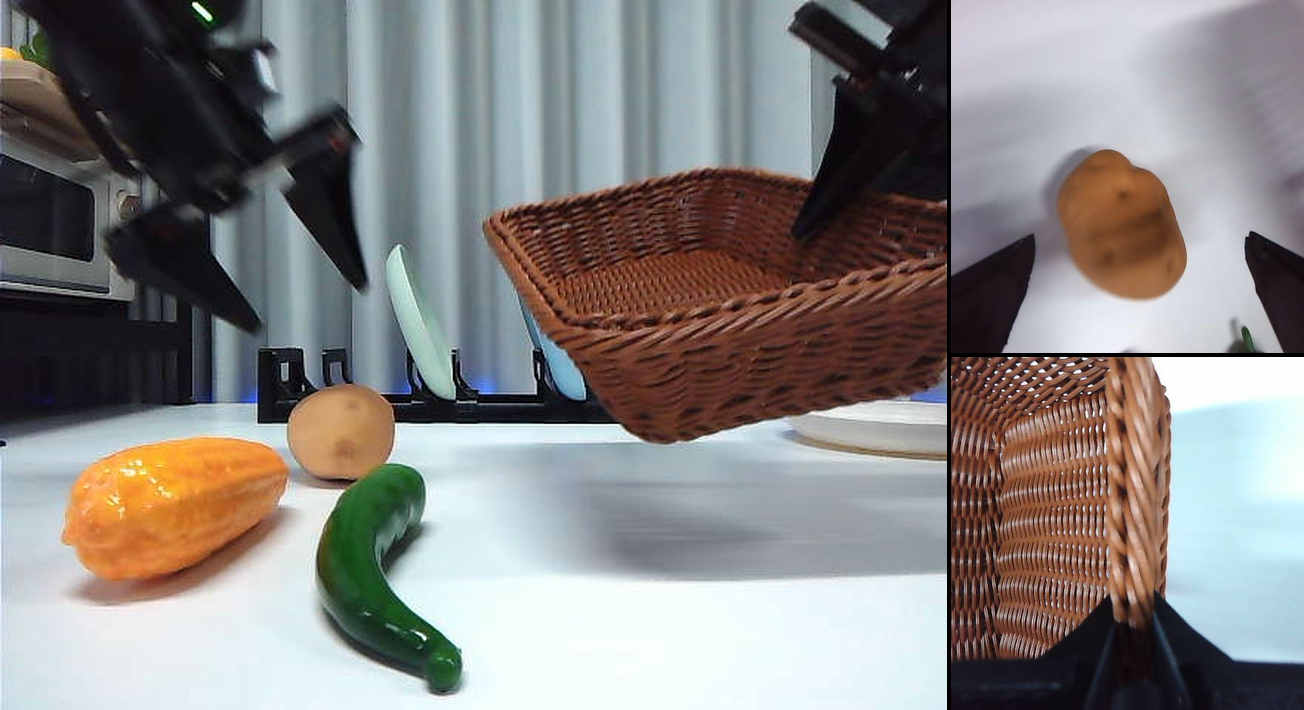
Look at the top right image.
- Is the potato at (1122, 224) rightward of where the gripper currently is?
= No.
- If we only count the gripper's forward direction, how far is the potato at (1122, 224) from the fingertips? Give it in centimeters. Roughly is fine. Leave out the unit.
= 5
